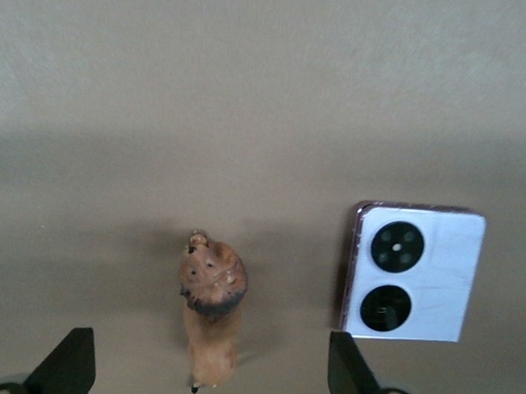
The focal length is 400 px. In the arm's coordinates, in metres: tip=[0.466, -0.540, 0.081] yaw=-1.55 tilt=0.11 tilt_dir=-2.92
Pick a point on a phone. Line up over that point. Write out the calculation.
Phone: at (414, 256)
Going straight down, the gripper lands at: (215, 315)
Gap right in the picture ~ 0.116 m
Gap up in the picture ~ 0.015 m
Picture right, in the arm's axes = (cos(yaw), sin(yaw)) = (cos(-1.55), sin(-1.55)) = (0.021, -1.000)
Picture up, in the arm's axes = (-sin(yaw), cos(yaw)) = (1.000, 0.021)
Move = gap right * picture right + gap up * picture up = 0.116 * (0.021, -1.000) + 0.015 * (1.000, 0.021) = (0.017, -0.116) m
Goal = tip + move = (0.466, -0.540) + (0.017, -0.116) = (0.483, -0.656) m
Length of the move = sqrt(0.017**2 + (-0.116)**2) = 0.117 m
Lined up already (within 0.02 m)? 0.117 >= 0.02, so no
